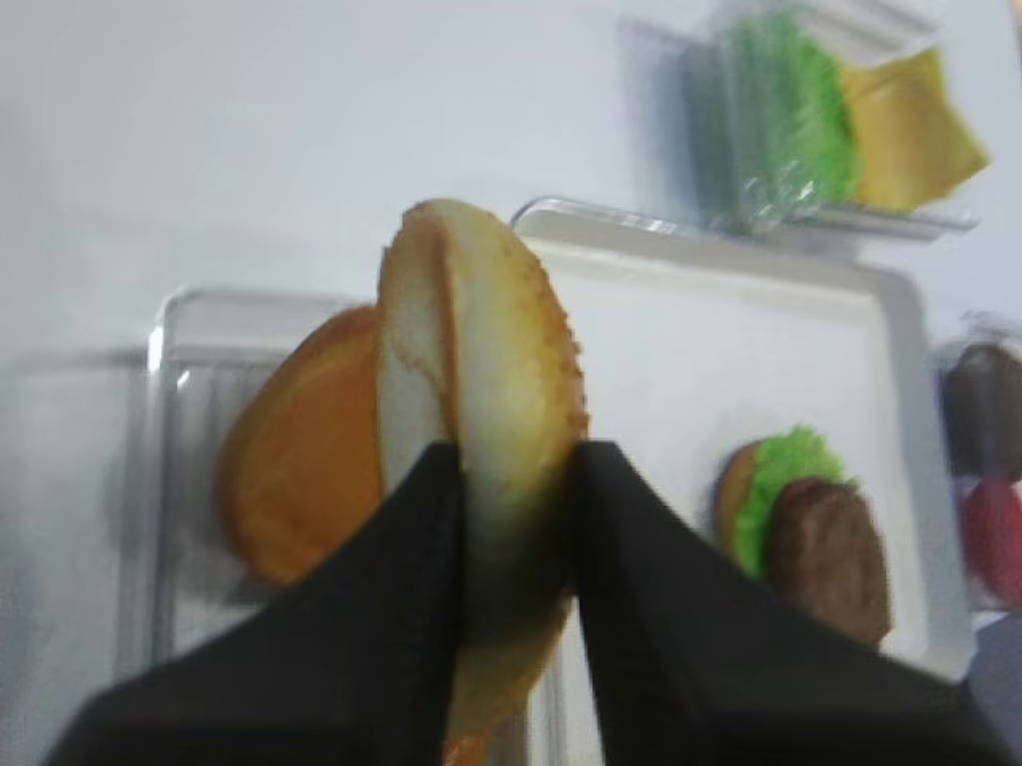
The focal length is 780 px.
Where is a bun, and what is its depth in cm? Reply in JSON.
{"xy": [476, 366], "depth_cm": 10.9}
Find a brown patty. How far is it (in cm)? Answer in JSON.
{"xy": [824, 551], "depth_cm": 37.3}
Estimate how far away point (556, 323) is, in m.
0.120
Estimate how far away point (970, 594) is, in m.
0.496
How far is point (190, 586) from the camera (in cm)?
24.8
